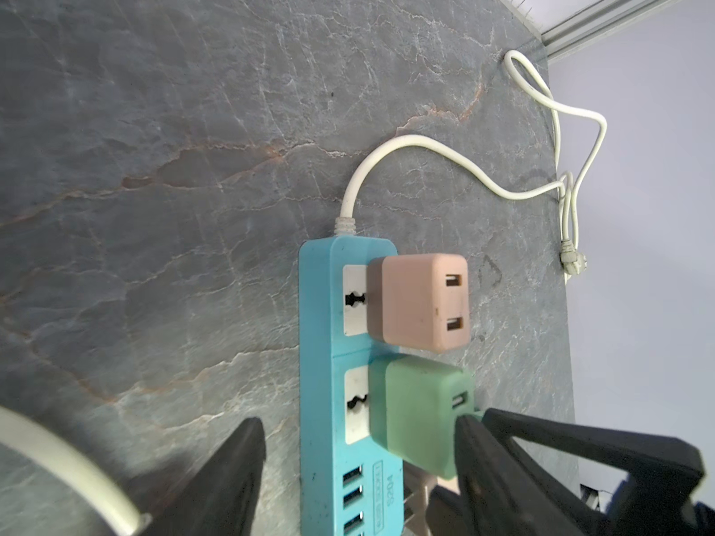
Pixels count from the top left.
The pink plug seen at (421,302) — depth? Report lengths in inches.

Around 5.2 in.

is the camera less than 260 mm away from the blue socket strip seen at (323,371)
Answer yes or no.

yes

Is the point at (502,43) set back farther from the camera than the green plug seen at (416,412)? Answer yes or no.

yes

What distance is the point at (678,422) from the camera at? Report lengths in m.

Around 0.422 m.

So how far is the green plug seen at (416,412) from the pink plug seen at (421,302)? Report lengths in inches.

Roughly 1.8 in in a straight line.

